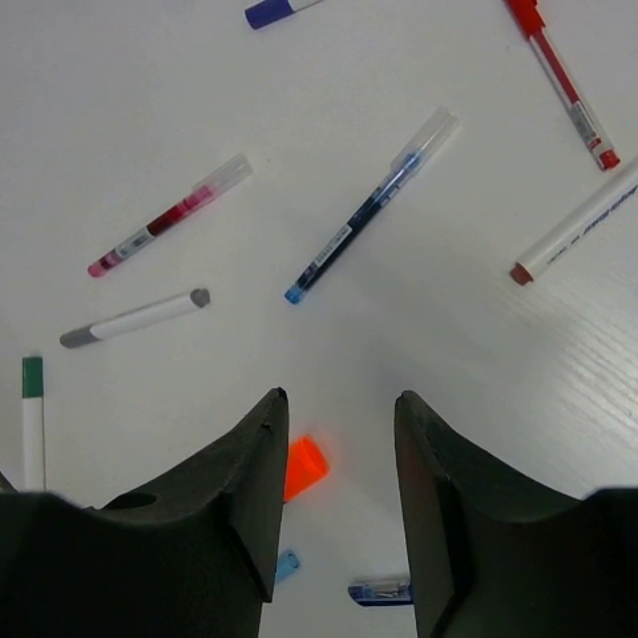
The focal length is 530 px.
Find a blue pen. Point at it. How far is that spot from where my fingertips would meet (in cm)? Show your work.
Where the fingertips would meet: at (341, 401), depth ~ 14.9 cm
Blue pen: at (368, 214), depth ~ 30.0 cm
Ahead = object depth - fingertip depth = 30.0 - 14.9 = 15.1 cm
Right of the fingertips ~ 1.3 cm
Down from the fingertips ~ -8.5 cm
Straight-line distance = sqrt(ahead**2 + right**2 + down**2) = sqrt(15.1**2 + 1.3**2 + (-8.5)**2) = 17.4 cm
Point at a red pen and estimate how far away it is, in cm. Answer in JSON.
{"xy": [564, 83], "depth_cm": 26.7}
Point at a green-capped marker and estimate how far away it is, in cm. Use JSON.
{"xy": [33, 419], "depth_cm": 38.0}
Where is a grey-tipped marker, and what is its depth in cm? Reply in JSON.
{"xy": [136, 320], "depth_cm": 35.5}
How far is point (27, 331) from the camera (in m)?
0.393
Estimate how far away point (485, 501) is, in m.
0.072
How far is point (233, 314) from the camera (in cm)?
33.4
